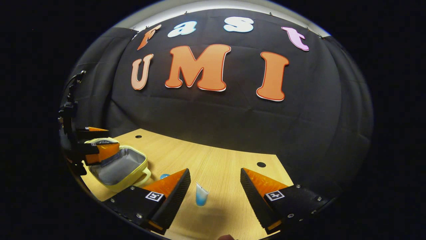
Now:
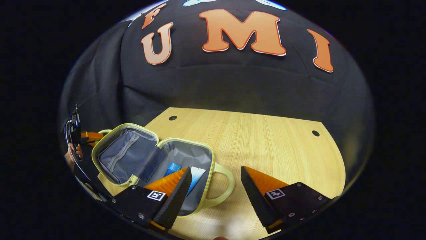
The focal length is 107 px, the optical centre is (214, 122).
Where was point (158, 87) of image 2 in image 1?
[134, 109]
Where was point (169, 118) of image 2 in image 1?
[135, 136]
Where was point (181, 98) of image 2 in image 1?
[148, 122]
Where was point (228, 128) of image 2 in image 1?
[172, 151]
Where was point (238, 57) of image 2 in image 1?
[188, 93]
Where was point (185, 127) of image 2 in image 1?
[144, 144]
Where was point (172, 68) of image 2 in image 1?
[145, 96]
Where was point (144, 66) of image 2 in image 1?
[129, 88]
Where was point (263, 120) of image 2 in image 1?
[206, 149]
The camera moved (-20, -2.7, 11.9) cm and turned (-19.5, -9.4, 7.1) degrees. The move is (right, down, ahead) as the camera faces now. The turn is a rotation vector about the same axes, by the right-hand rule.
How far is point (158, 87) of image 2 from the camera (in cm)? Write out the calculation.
In image 1: (134, 109)
Lens distortion: too large to triangulate
Estimated depth ≈ 61.9 cm
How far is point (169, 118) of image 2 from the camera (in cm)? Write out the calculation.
In image 1: (135, 136)
Lens distortion: too large to triangulate
Estimated depth ≈ 63.7 cm
